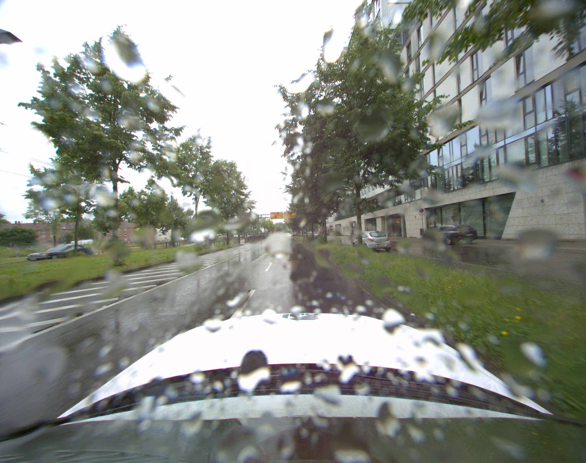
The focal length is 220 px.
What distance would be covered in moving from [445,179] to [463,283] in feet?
77.2

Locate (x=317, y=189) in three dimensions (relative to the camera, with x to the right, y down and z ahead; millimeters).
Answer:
(2126, -4141, 22812)

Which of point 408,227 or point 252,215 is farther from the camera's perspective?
point 252,215

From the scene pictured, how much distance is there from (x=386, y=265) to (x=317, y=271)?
2514mm

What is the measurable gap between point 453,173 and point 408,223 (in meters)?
9.39

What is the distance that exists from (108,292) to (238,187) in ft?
80.3

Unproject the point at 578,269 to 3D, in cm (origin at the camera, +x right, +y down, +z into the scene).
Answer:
(864, 118, 673)

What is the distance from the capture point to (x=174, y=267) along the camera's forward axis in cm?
1092

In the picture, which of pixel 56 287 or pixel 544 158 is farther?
pixel 544 158

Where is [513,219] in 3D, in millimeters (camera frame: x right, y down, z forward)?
(15867, -765, 16110)

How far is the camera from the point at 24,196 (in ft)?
61.5

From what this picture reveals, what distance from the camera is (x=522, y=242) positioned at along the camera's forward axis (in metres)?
14.1

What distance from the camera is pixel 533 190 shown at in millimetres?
14665

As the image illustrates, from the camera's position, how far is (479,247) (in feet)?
44.7

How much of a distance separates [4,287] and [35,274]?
505 cm

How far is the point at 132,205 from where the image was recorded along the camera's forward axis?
29.2 metres

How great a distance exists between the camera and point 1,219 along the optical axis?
22.6 metres

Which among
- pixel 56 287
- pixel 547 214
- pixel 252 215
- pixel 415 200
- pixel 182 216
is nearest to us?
pixel 56 287

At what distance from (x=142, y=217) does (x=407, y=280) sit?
35.3 metres

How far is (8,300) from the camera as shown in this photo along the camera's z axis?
534cm

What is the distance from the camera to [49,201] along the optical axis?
18.6 meters

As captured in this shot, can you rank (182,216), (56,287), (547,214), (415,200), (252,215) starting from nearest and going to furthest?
(56,287) < (547,214) < (415,200) < (252,215) < (182,216)

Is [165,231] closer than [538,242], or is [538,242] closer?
[538,242]
